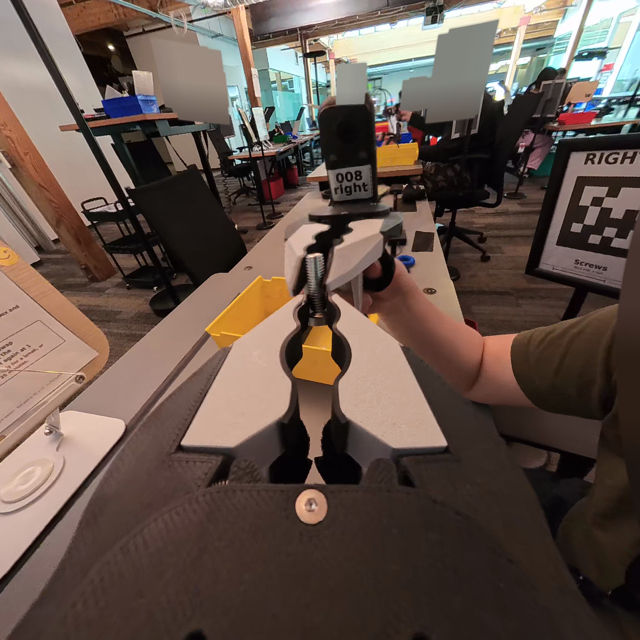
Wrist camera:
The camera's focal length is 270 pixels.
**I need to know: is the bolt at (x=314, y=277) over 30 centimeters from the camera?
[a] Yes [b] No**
b

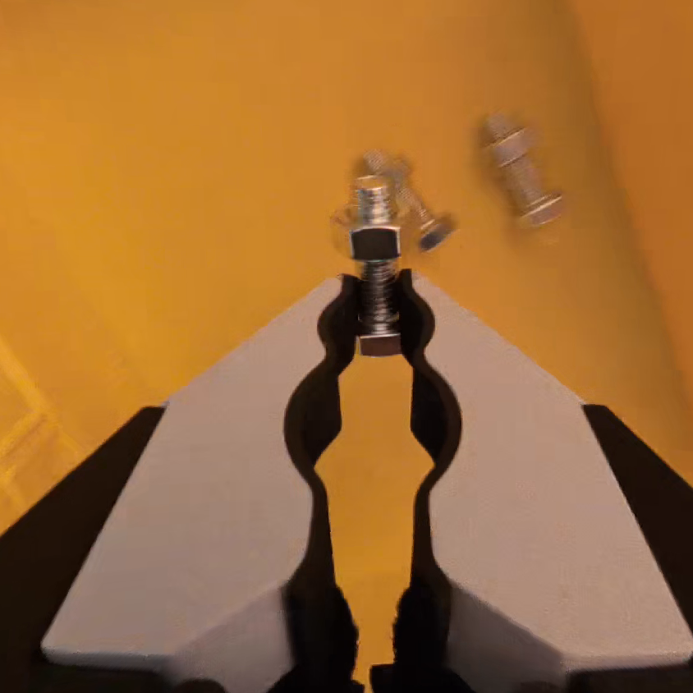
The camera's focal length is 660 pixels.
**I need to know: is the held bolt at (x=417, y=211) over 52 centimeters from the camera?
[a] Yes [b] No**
b

